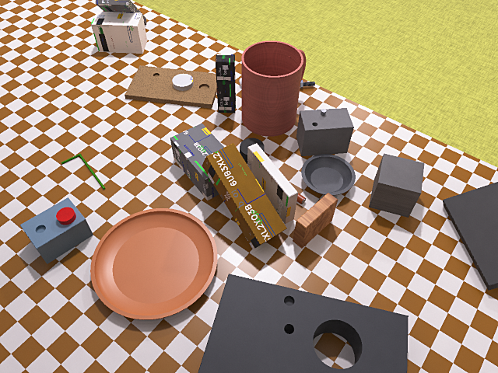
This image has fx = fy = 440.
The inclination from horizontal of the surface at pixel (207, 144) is 0 deg.
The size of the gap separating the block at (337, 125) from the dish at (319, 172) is 1.3 centimeters.
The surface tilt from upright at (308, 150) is 0 deg.
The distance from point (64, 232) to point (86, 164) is 14.0 centimeters.
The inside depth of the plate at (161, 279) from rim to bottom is 1.1 centimeters.
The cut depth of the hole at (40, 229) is 0.5 centimeters.
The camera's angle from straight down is 39 deg.
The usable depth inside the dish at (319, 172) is 1.2 centimeters.
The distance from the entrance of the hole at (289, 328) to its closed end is 2.0 centimeters.
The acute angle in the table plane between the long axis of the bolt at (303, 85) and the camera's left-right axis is 7 deg.
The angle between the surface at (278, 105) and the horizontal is 90 deg.
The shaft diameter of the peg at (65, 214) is 2.1 centimeters.
